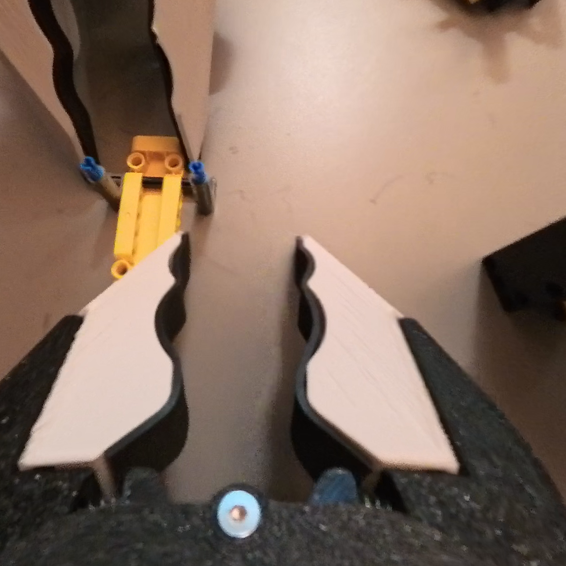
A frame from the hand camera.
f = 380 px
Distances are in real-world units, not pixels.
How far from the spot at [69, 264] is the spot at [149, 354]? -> Roughly 98 mm.
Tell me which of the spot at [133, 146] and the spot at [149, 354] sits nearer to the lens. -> Pretty sure it's the spot at [149, 354].
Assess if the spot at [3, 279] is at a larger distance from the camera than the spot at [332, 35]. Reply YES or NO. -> NO.
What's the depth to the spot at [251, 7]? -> 180 mm from the camera.
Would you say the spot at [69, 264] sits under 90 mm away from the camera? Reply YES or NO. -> NO.
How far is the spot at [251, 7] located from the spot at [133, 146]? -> 93 mm
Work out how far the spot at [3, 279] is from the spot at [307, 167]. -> Just about 139 mm.
